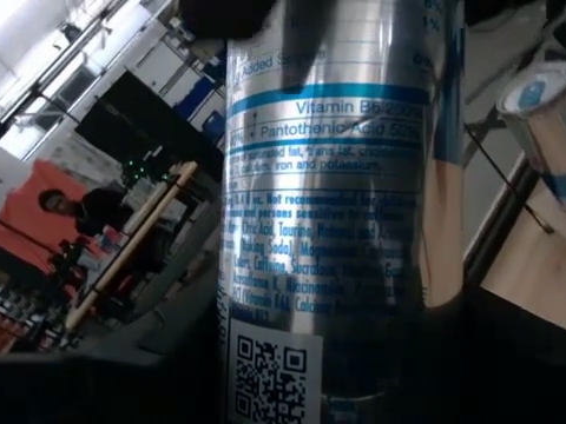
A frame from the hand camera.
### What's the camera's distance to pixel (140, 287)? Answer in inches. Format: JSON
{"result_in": 99.0}

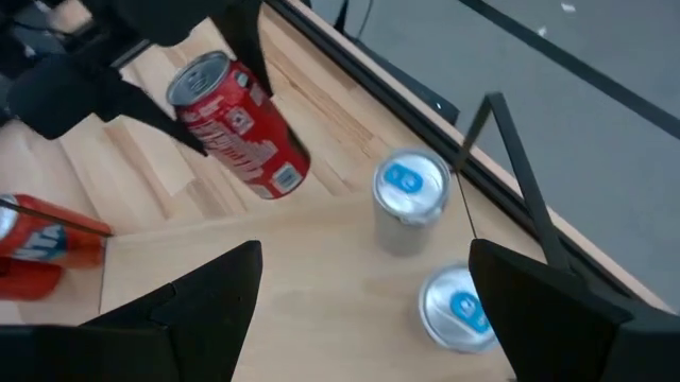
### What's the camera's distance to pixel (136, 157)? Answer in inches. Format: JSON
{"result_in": 19.3}

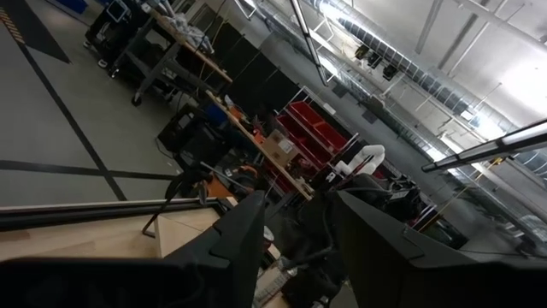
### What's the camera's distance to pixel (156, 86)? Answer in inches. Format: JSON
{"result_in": 151.3}

